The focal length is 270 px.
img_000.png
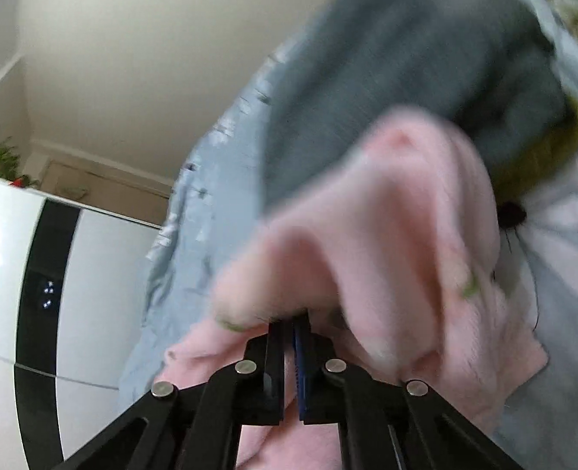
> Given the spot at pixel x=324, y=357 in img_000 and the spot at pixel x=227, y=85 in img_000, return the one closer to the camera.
Of the spot at pixel x=324, y=357 in img_000 and the spot at pixel x=227, y=85 in img_000, the lower depth value goes to the spot at pixel x=324, y=357 in img_000.
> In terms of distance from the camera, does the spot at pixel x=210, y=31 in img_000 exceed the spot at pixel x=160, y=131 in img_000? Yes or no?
No
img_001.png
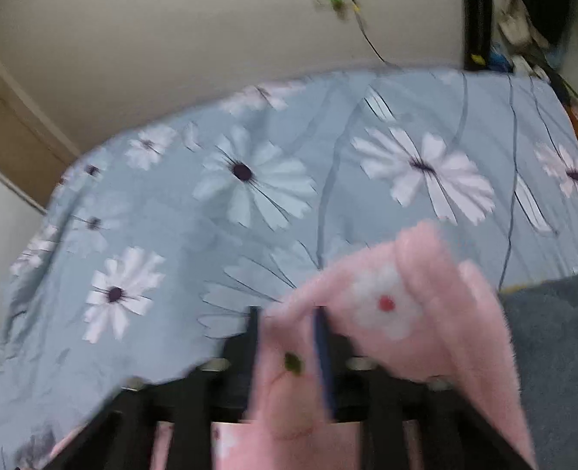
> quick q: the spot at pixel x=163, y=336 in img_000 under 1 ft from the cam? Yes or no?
No
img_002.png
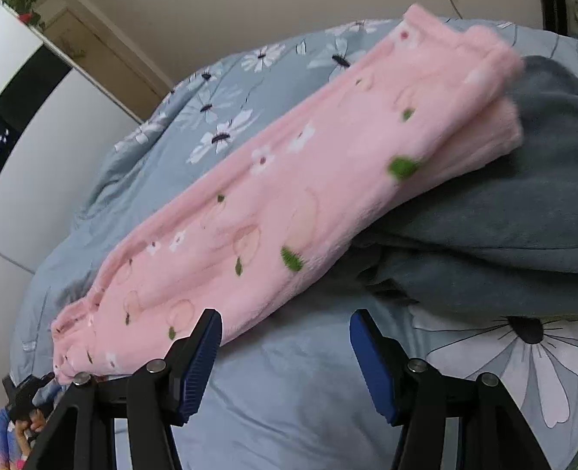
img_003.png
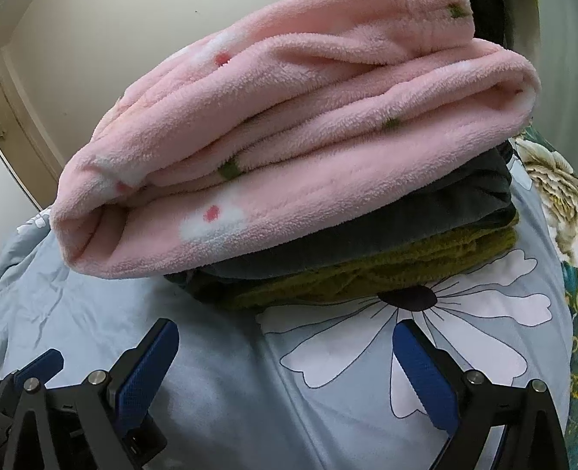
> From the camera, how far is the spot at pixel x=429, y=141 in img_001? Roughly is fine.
The spot at pixel x=429, y=141 in img_001 appears at a camera distance of 1 ft.
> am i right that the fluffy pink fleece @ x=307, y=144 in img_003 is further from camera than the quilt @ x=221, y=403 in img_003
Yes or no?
No
